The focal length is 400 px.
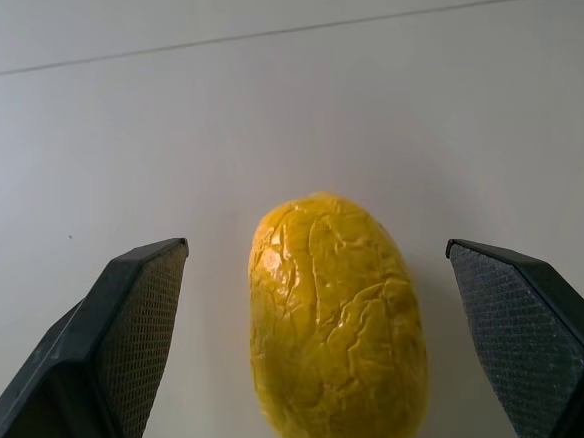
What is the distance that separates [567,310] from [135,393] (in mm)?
74

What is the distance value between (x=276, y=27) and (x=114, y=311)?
0.626 ft

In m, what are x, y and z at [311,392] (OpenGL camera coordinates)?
(0.004, -0.038, -0.085)

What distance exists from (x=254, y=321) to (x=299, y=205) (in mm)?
34

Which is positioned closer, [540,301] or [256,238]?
[540,301]

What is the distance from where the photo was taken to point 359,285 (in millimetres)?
93

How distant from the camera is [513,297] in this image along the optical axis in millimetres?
75

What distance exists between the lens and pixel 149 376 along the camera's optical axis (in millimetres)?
74

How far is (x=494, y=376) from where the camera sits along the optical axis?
81 mm

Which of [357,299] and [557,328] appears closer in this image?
[557,328]

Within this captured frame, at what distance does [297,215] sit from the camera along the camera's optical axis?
0.351 feet

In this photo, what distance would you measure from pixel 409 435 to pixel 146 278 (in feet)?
0.218

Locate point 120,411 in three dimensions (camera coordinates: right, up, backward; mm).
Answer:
(-28, -31, -63)

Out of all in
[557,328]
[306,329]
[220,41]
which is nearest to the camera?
[557,328]

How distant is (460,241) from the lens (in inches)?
3.85

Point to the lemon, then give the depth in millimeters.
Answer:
[336, 344], 86 millimeters

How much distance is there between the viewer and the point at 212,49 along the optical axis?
8.12 inches

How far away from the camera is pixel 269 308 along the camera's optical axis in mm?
97
